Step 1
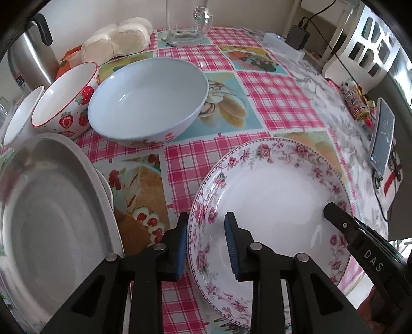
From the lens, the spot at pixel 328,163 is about 13.3 cm away.
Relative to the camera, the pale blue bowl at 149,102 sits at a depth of 14.4 cm.
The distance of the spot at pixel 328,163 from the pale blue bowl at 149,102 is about 20.2 cm.
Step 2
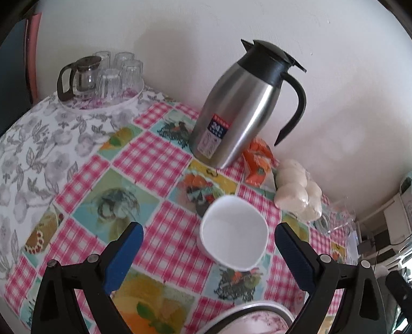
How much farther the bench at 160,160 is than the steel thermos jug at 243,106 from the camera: 6.2 cm.
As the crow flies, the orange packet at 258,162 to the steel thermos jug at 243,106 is 15.1 cm.
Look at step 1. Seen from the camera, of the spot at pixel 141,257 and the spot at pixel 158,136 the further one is the spot at pixel 158,136.
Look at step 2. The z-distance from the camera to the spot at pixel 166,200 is 27.9 cm.
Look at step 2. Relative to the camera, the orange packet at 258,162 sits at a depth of 36.6 cm.
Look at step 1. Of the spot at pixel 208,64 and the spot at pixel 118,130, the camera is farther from the spot at pixel 208,64.
